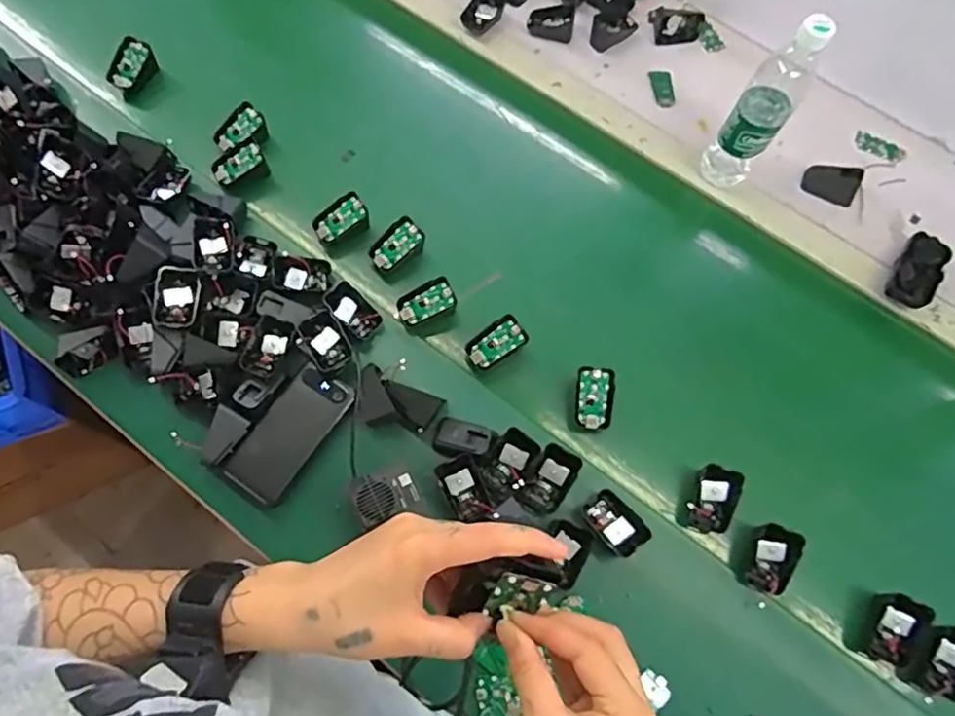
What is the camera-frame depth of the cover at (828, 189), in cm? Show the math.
Edge pixels: (799, 186), (860, 186)
True span parallel to the image plane ≈ 8.1 cm
Apparent span = 860 - 799 = 61 px
Focal length ≈ 610 px
Distance = focal length · true span / apparent span = 610 · 8.1 / 61 = 81.0 cm
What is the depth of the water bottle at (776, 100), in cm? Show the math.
Edge pixels: (827, 15), (711, 185)
True span parallel to the image plane ≈ 24.7 cm
Apparent span = √((827 - 711)² + (185 - 15)²) = 206 px
Distance = focal length · true span / apparent span = 610 · 24.7 / 206 = 73.1 cm
